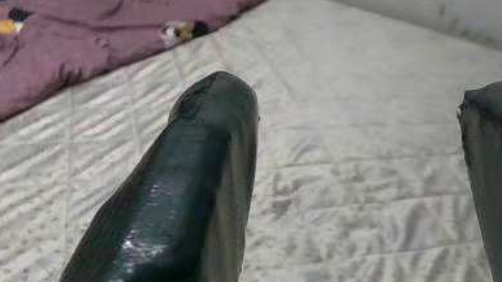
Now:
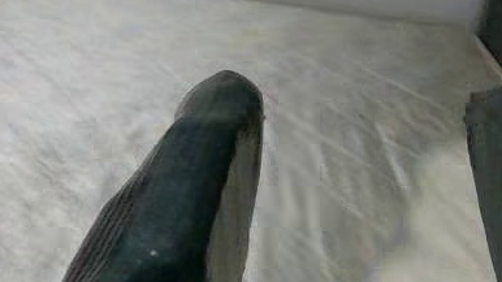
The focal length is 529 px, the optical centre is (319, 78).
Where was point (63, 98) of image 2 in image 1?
[363, 128]
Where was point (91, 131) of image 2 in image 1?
[390, 166]
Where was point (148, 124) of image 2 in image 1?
[439, 170]
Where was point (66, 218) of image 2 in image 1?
[378, 246]
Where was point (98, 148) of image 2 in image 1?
[397, 184]
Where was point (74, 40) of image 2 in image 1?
[367, 74]
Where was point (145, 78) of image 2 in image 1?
[431, 123]
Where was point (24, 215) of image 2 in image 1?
[342, 232]
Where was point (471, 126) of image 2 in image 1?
on the gripper
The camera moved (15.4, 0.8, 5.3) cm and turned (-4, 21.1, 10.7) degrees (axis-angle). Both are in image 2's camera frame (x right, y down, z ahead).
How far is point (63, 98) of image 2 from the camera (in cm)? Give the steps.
Match in image 1: (363, 128)
Lens distortion: small
Without the rotation = (363, 128) rotated by (4, -21.1, -10.7) degrees = (171, 101)
Parallax in x = 171 - 63 = 108 px
Pixels from centre = 171 - 319 = -148 px
Depth = (focal length · move right - pixels from centre · move ahead) / parallax = (529 · 15.4 - (-148) · 5.3) / 108 = (8146.6 - (-784.4)) / 108 = 8931 / 108 = 82.7 cm
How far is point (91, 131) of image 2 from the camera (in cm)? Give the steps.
Match in image 1: (390, 166)
Lens distortion: small
Without the rotation = (390, 166) rotated by (4, -21.1, -10.7) degrees = (206, 133)
Parallax in x = 206 - 91 = 115 px
Pixels from centre = 206 - 319 = -113 px
Depth = (focal length · move right - pixels from centre · move ahead) / parallax = (529 · 15.4 - (-113) · 5.3) / 115 = (8146.6 - (-598.9)) / 115 = 8745.5 / 115 = 76.0 cm
